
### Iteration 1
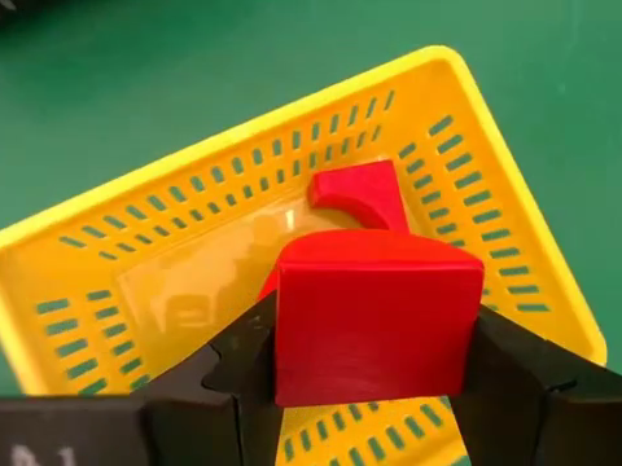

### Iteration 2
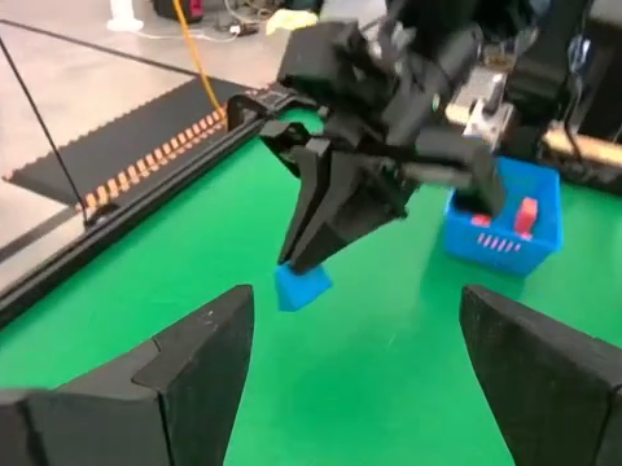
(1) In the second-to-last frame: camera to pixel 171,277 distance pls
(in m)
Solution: The depth is 0.160 m.
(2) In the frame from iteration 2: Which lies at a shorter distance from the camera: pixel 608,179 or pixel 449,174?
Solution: I'd say pixel 449,174.
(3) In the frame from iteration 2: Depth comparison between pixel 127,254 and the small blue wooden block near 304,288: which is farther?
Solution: Pixel 127,254 lies farther out.
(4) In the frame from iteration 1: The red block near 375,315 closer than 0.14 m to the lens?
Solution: yes
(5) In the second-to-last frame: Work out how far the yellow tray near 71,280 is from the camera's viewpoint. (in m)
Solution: It's roughly 0.129 m from the lens.
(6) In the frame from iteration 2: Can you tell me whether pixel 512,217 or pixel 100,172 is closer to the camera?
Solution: pixel 512,217
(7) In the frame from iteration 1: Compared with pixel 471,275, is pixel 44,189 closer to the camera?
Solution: no
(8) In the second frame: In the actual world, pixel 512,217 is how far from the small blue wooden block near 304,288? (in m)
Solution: Straight line: 0.342 m.
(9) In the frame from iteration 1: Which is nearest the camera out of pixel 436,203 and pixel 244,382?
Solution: Closer: pixel 244,382
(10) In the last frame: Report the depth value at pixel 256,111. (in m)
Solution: 0.643 m.
